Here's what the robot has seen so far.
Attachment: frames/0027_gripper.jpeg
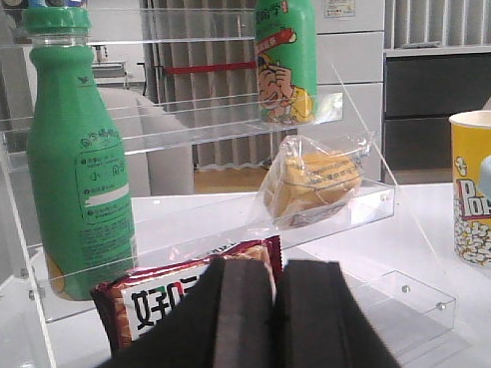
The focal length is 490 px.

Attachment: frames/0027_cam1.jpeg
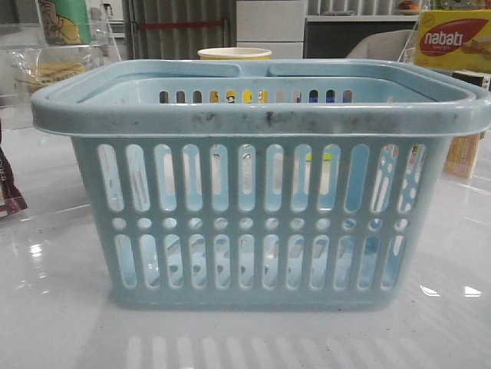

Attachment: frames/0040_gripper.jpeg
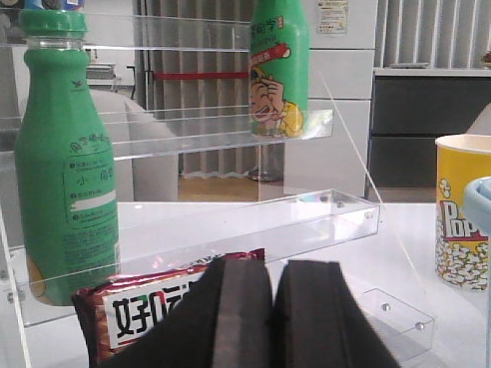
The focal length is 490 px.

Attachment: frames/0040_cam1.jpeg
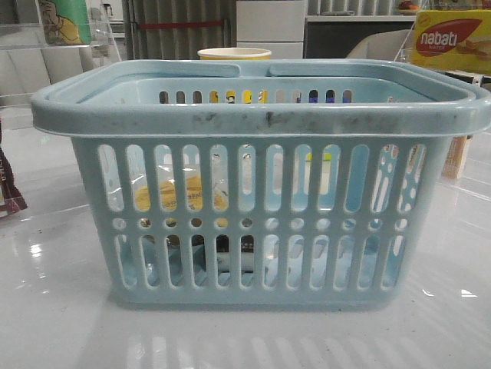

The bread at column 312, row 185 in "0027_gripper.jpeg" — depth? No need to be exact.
roughly 432 mm
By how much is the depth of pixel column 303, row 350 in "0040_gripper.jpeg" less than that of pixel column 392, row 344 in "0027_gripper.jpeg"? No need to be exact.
377 mm
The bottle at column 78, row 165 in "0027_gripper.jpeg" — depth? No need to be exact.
roughly 340 mm
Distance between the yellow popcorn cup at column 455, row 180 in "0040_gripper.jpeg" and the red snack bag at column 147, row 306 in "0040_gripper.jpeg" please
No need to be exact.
roughly 399 mm
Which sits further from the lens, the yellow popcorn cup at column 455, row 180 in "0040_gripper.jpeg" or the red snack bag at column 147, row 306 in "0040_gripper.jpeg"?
the yellow popcorn cup
